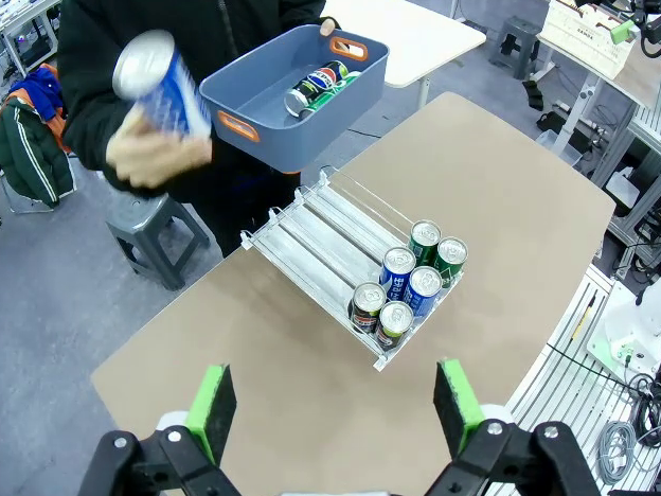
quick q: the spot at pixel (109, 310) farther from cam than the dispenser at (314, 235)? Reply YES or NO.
YES

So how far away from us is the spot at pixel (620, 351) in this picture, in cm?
72.8 cm

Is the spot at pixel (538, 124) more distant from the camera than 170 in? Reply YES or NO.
NO

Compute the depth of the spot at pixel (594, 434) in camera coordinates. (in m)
0.656 m

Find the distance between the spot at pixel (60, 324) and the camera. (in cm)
160.2 cm

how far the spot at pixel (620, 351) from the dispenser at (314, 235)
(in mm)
807 mm

